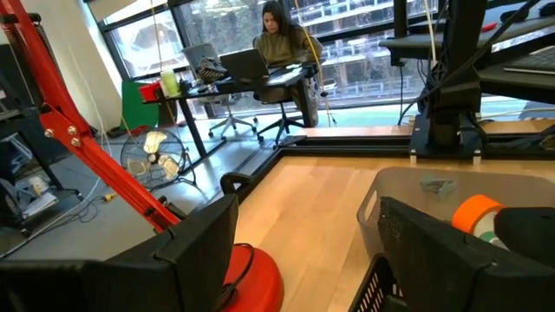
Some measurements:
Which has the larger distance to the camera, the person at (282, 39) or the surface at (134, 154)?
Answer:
the surface at (134, 154)
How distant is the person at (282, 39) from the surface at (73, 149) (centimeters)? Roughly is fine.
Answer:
231 centimeters
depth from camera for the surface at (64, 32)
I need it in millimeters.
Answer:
4092 millimeters
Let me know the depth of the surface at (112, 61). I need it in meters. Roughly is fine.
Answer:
4.70 meters
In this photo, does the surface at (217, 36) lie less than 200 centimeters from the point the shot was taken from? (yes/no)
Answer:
no
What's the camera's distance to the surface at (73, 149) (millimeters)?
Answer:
311 millimeters
